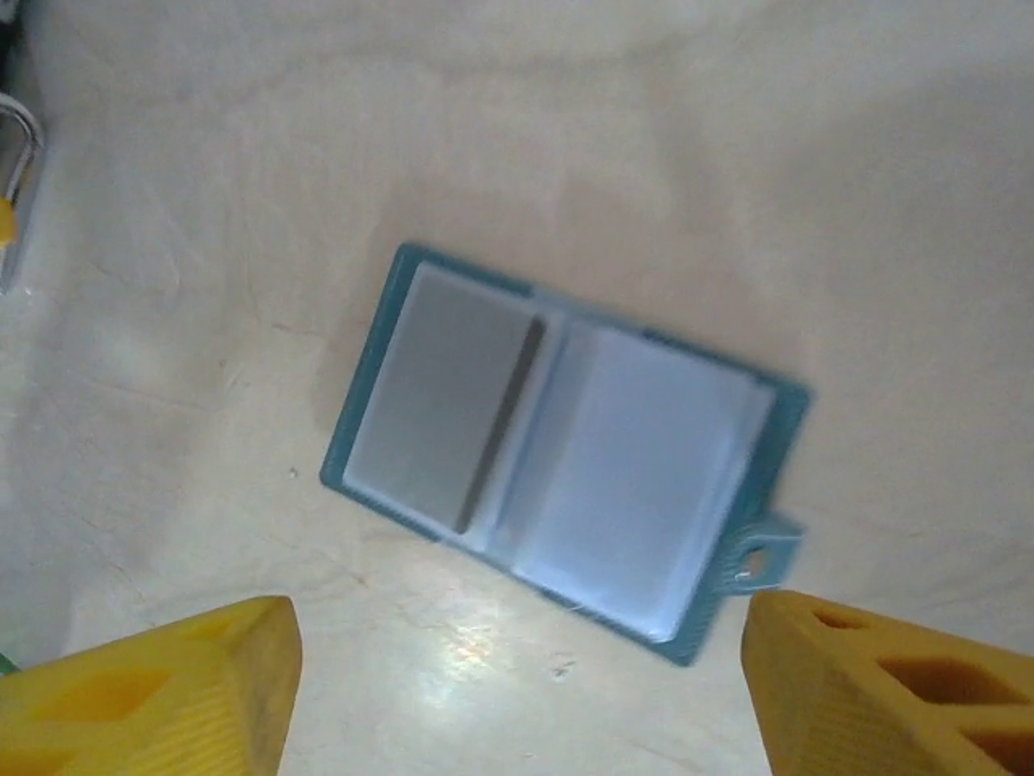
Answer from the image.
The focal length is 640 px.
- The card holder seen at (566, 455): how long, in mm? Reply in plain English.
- The span of the card holder seen at (566, 455) along its longest direction is 174 millimeters.
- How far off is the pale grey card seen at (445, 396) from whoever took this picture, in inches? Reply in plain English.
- The distance from the camera to the pale grey card seen at (445, 396) is 9.5 inches.
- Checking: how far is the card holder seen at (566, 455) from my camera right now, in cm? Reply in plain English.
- Relative to the camera, the card holder seen at (566, 455) sits at a depth of 22.3 centimeters.
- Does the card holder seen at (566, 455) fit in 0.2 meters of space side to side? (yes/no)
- Yes
